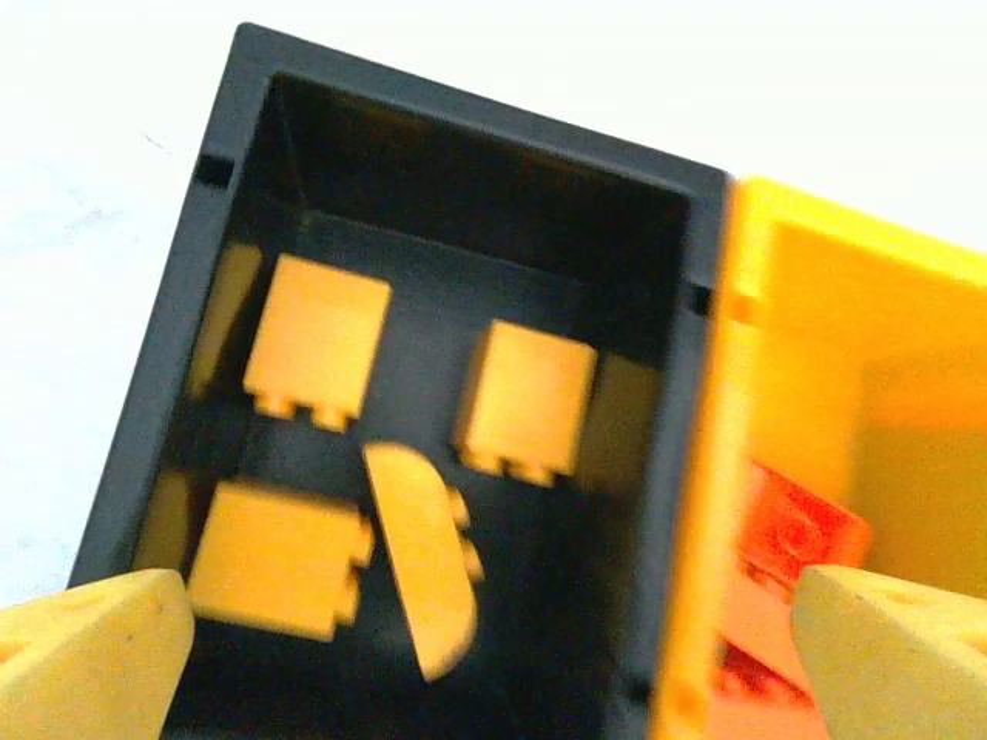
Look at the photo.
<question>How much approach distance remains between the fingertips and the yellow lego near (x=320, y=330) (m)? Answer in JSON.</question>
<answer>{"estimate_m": 0.088}</answer>
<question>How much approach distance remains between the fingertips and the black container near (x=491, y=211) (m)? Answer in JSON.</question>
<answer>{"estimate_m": 0.113}</answer>
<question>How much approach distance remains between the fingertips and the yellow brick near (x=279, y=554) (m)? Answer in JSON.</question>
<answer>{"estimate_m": 0.054}</answer>
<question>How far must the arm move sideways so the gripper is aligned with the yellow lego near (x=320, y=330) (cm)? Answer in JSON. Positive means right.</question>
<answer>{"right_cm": -4.6}</answer>
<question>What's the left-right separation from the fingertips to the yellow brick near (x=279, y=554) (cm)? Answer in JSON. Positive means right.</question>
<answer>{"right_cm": -5.5}</answer>
